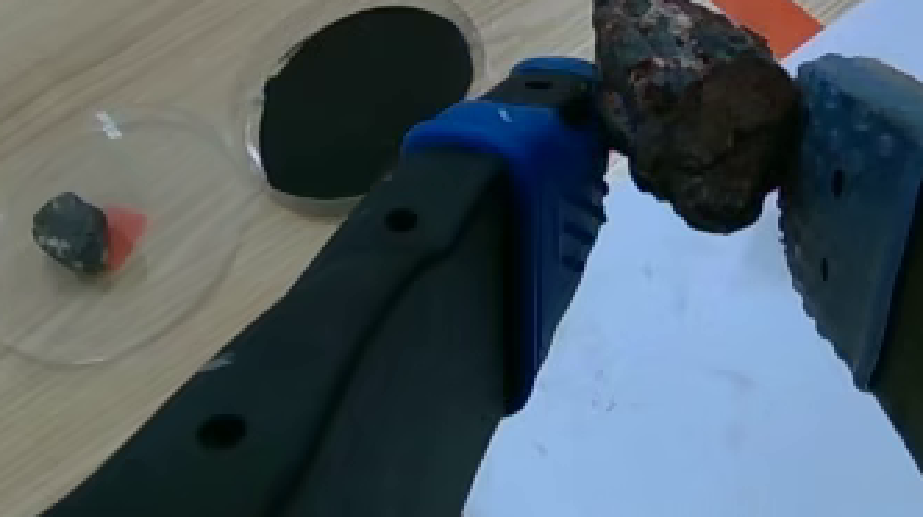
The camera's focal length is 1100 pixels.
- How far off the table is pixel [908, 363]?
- Its height is 17.0 centimeters.
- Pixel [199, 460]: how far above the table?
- Its height is 22.0 centimeters.
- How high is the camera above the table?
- The camera is at 28.9 centimeters.
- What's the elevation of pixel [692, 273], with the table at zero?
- Its height is 0.0 centimeters.
